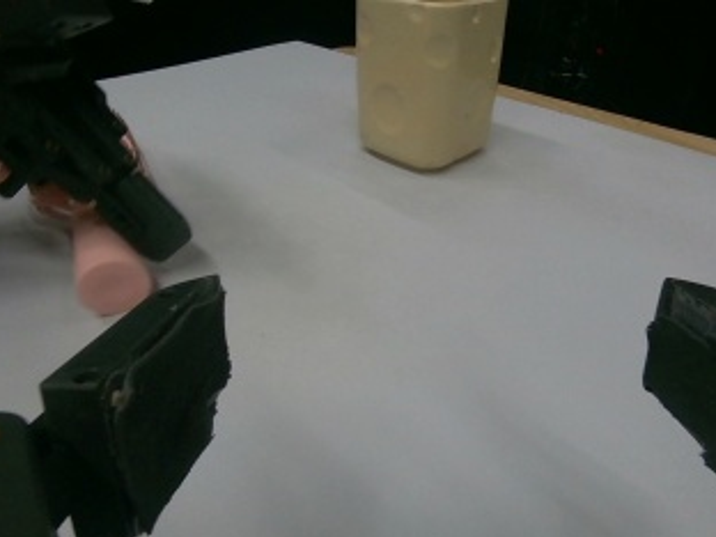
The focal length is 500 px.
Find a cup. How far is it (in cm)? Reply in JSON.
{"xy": [427, 76], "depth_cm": 31.0}
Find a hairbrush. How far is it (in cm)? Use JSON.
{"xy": [113, 269], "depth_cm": 22.7}
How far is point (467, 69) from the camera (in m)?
0.319
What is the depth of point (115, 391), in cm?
6.3
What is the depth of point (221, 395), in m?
0.197
